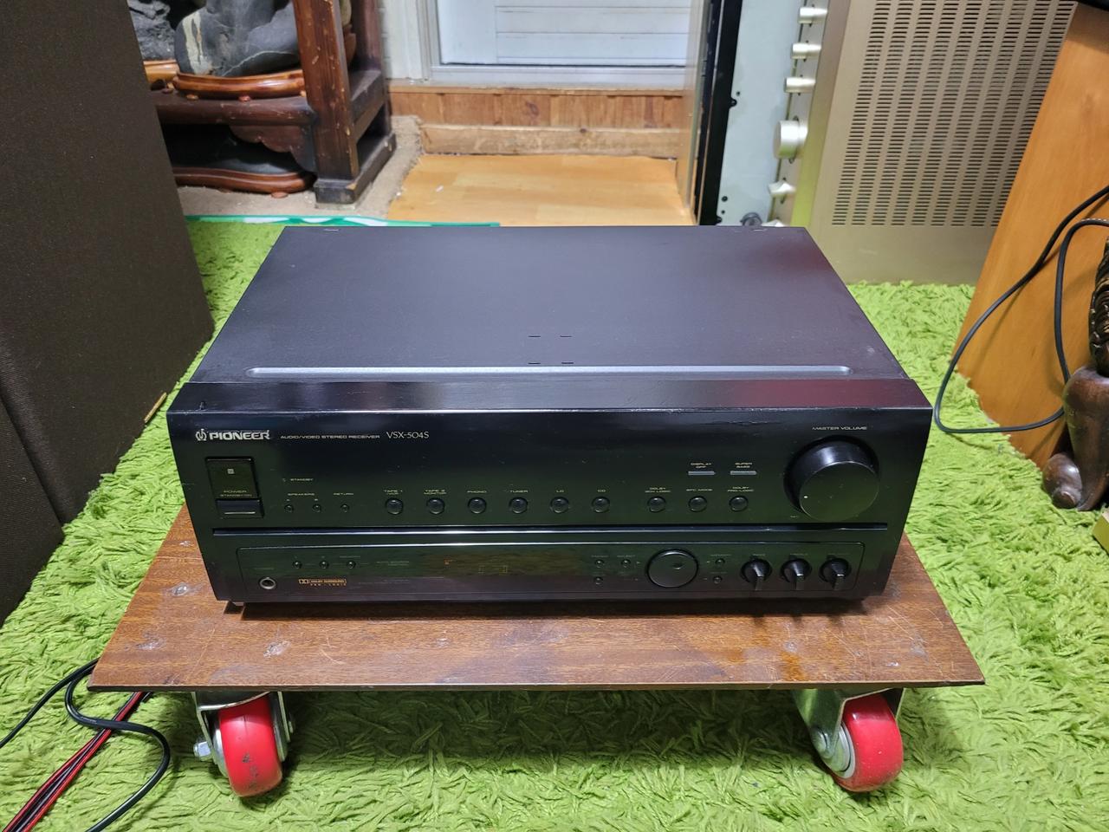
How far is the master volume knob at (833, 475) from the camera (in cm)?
47.4
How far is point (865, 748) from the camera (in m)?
0.535
